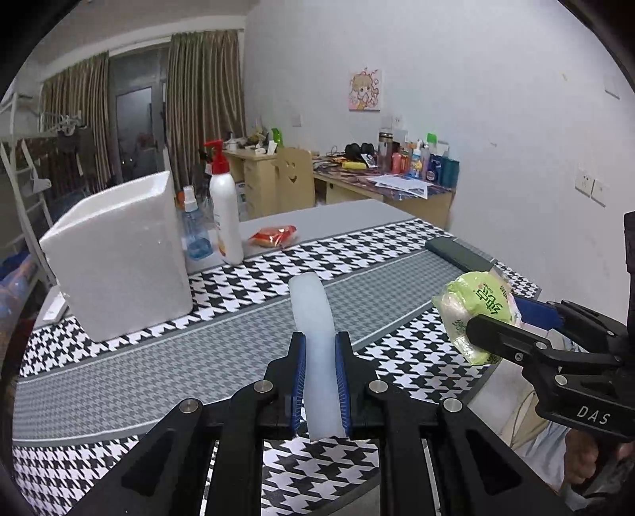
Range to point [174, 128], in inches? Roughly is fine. The camera is 99 inches from point [174, 128].
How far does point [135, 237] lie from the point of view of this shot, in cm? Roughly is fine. 20 centimetres or so.
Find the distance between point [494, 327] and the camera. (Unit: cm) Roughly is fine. I'd estimate 11 centimetres.
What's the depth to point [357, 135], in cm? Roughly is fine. The depth is 147 centimetres.
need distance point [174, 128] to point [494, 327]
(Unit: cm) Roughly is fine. Around 385 centimetres.
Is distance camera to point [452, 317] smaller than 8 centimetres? No
